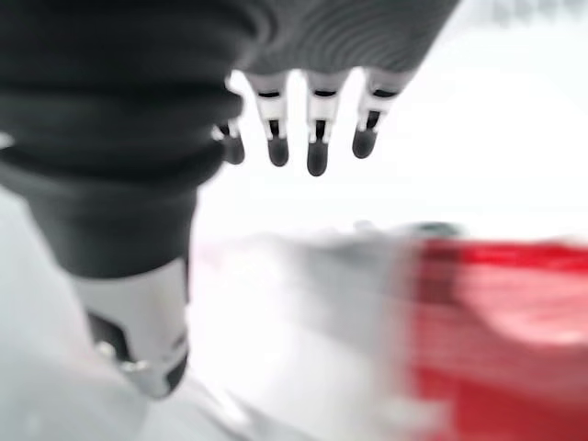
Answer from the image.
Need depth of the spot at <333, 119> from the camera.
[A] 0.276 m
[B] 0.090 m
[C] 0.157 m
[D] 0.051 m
C
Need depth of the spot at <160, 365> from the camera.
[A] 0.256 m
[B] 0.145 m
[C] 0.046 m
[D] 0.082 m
D
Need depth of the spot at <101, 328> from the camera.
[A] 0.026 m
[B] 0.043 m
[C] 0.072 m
C
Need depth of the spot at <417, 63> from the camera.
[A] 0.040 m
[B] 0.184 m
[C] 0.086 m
C
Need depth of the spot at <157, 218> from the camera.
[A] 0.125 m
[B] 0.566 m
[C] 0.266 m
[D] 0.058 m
D
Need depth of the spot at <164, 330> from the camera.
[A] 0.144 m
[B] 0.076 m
B
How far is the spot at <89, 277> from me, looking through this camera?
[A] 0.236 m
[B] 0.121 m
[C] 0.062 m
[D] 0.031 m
C
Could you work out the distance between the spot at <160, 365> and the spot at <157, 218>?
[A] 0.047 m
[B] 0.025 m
A
